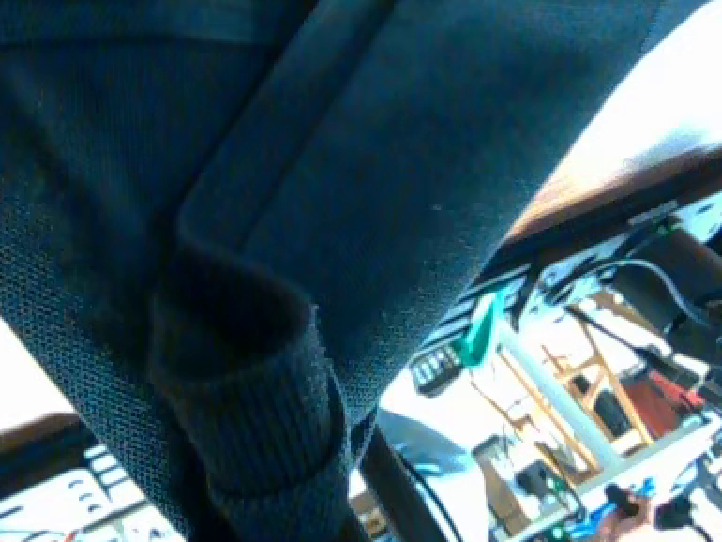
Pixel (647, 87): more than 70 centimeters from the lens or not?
no

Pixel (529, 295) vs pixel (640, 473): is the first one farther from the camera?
no

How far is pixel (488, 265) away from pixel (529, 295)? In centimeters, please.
~4.4 centimeters

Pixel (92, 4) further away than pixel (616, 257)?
no

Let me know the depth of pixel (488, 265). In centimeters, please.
~41.1 centimeters

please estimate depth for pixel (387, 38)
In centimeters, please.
~19.6 centimeters

